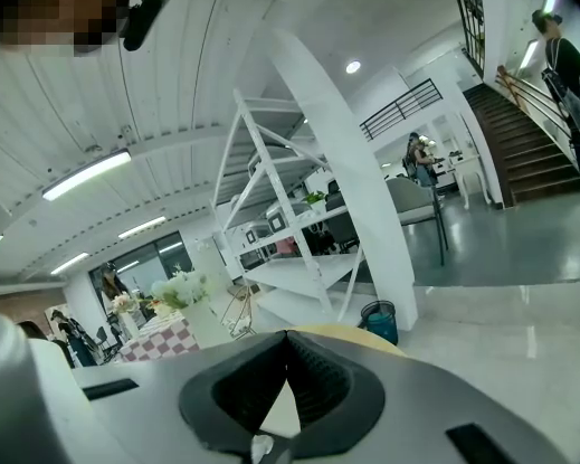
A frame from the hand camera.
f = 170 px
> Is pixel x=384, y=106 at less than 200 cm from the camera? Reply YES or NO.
NO
